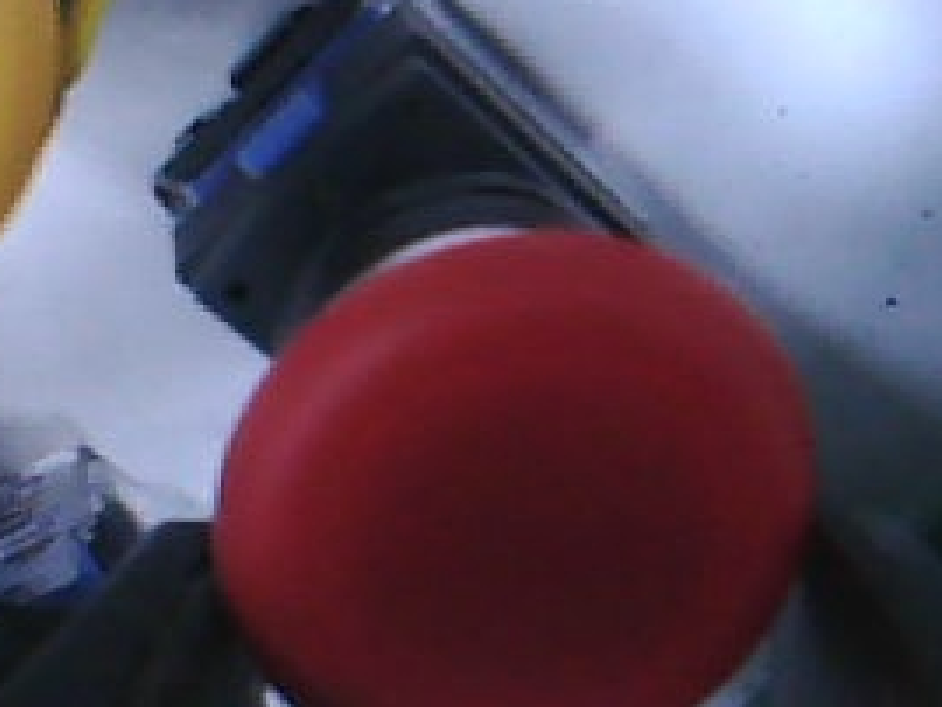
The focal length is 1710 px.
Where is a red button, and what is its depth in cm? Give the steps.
Position in the image: (520, 484)
Opposite edges: (222, 504), (810, 504)
Span in the image = 810 - 222 = 588 px
Physical span ≈ 3.8 cm
Depth = focal length * physical span / span in the image = 1710 * 3.8 / 588 = 11.1 cm
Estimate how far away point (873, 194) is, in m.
0.186
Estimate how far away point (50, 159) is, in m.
0.169
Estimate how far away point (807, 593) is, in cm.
11.9
